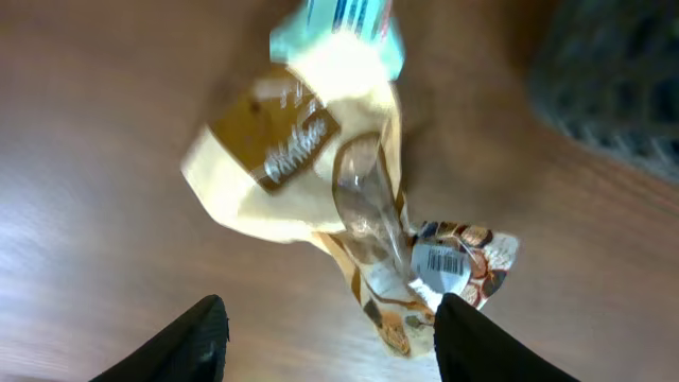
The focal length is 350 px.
Quick one: depth of the surface at <558, 365>?
Approximately 0.356 metres
Work out how far the surface at <521, 22> is from the camera's viewpoint.
Approximately 0.257 metres
Depth estimate for the surface at <464, 280>, please.
Approximately 0.205 metres
Assess if the surface at <405, 15> is at a larger distance from the camera than the surface at <351, 23>.
Yes
Work out how far the surface at <416, 51> is from the camera's viewpoint.
Approximately 0.250 metres
How far does the camera sit from the surface at <554, 57>?
Approximately 0.239 metres
How far is the surface at <351, 23> located from the surface at <405, 15>?
Approximately 0.066 metres
